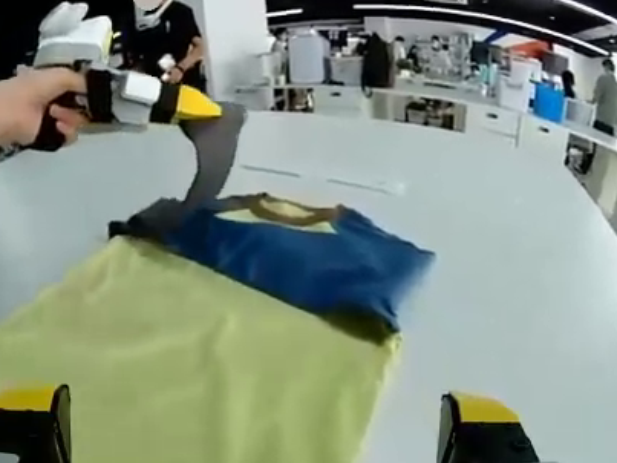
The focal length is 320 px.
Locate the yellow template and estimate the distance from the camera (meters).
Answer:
(192, 411), 0.178 meters

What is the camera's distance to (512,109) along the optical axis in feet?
5.964

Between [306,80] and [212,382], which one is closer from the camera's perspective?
[212,382]

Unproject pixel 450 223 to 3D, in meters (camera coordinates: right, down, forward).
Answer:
(0.197, -0.012, 0.417)

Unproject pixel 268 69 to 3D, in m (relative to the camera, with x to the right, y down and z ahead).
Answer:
(-0.297, -1.405, 2.554)

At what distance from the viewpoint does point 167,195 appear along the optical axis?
0.507 metres

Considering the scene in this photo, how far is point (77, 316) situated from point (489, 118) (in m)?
2.378

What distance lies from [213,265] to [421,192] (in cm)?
35.0

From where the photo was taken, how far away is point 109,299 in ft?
0.886

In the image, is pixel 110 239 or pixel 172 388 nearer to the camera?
pixel 172 388

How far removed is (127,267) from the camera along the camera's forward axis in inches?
12.43

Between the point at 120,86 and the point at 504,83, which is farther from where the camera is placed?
the point at 504,83

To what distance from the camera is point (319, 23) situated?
5360mm

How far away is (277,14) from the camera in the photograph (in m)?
5.310

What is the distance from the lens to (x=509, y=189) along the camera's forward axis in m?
0.529

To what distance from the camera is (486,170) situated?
2.009 feet

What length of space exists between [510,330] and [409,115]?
4.725 metres

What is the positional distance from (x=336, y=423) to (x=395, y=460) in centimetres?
4.6

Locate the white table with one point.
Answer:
[574,304]
